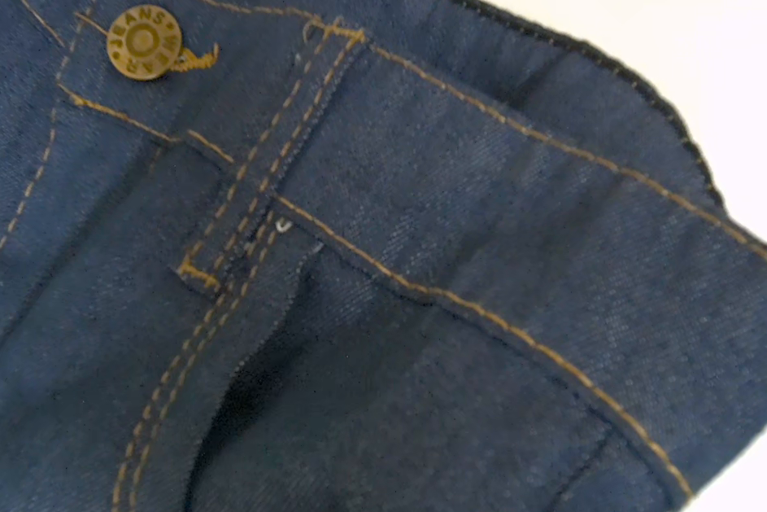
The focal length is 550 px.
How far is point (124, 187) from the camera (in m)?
0.14
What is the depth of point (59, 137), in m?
0.14
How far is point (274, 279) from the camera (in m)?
0.12
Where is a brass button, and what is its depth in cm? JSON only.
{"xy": [141, 35], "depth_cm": 13.7}
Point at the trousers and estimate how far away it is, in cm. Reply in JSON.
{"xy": [168, 299], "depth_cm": 12.2}
